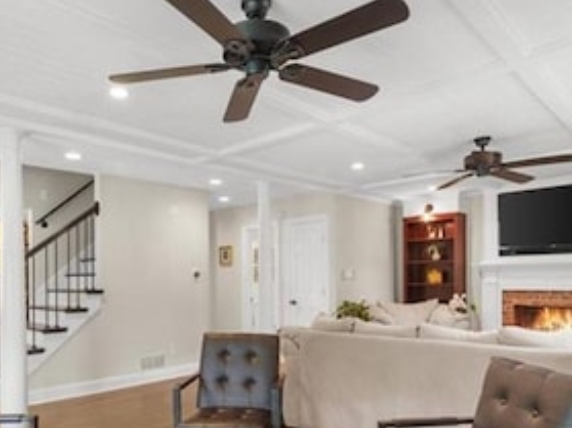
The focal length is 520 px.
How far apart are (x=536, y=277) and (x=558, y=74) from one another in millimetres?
4053

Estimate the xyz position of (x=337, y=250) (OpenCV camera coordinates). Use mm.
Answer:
(698, 559, 7342)

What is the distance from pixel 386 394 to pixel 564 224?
4.48 meters

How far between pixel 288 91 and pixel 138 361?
3.94 m

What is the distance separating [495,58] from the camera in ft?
10.5

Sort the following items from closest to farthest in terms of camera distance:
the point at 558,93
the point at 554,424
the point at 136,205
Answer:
the point at 554,424 → the point at 558,93 → the point at 136,205

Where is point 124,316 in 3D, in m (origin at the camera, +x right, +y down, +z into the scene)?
(-1.90, 1.22, 5.90)

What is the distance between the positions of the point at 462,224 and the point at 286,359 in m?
4.63

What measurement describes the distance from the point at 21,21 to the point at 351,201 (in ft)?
18.5

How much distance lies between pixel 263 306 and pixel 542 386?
14.8 ft

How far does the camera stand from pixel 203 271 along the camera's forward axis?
6.97 meters

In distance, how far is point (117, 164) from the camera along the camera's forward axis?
5.40 meters

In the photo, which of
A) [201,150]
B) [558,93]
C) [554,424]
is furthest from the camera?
[201,150]

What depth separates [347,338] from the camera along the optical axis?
11.7 ft

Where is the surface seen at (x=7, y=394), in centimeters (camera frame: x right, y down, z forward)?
(-208, 135, 366)

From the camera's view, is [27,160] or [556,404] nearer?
[556,404]

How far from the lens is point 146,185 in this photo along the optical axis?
6.34 metres

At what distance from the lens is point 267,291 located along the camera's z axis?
6188 millimetres

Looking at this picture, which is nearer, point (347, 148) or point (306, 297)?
point (347, 148)

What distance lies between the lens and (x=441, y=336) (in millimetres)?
3324

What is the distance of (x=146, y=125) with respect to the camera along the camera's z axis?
4.25 meters

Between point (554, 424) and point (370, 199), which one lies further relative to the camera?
point (370, 199)

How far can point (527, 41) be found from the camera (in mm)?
3013
